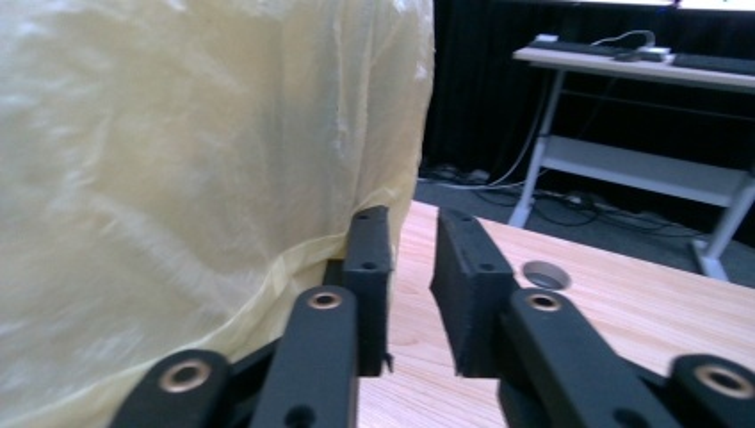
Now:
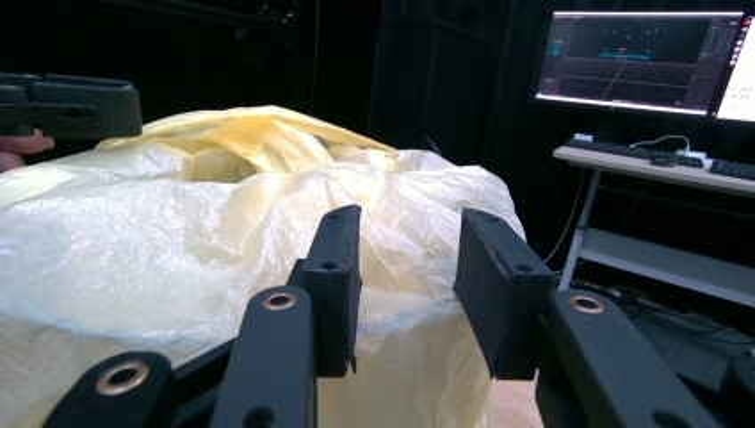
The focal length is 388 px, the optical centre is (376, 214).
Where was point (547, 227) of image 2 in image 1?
[510, 139]
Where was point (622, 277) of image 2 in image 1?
[582, 183]
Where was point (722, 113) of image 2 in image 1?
[685, 4]
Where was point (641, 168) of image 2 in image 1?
[605, 65]
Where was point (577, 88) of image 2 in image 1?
out of view
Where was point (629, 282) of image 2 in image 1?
[588, 188]
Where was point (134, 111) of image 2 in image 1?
moved
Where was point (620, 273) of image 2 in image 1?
[580, 180]
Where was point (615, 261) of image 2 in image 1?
[575, 167]
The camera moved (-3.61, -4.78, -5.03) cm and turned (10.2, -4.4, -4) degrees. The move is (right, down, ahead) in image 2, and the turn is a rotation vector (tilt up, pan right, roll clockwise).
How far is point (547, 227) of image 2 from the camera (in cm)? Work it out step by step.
Same point in image 1: (510, 139)
Lens distortion: small
Without the rotation = (510, 139) rotated by (-10.2, 4.4, 4) degrees = (544, 218)
Shift in y = 218 - 227 = -9 px, too small to triangulate
Estimated depth: about 194.7 cm
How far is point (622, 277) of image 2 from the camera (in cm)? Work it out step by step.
Same point in image 1: (582, 183)
Lens distortion: small
Without the rotation = (582, 183) rotated by (-10.2, 4.4, 4) degrees = (622, 269)
Shift in y = 269 - 277 = -8 px, too small to triangulate
Estimated depth: about 186.8 cm
